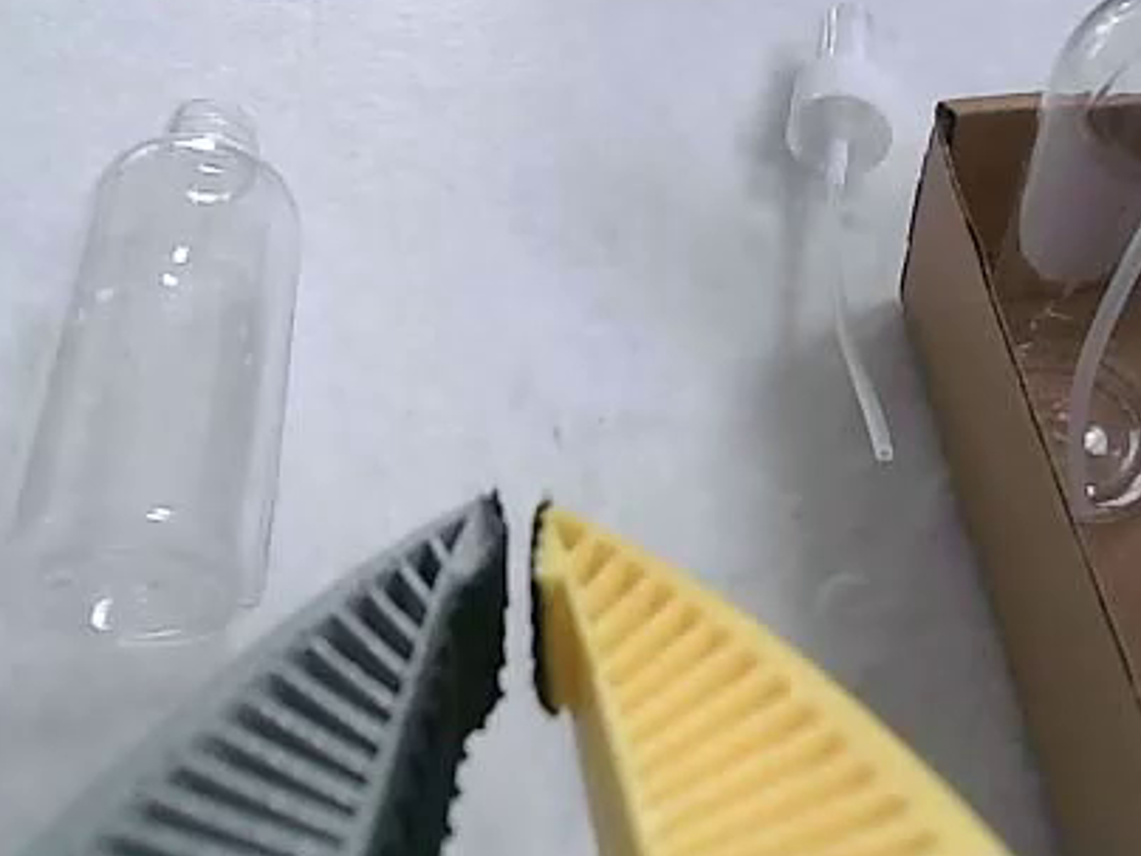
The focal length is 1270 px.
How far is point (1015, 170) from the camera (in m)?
0.231
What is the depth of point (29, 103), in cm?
31.9
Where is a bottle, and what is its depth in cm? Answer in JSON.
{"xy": [142, 521], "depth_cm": 23.6}
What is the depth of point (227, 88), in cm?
32.1
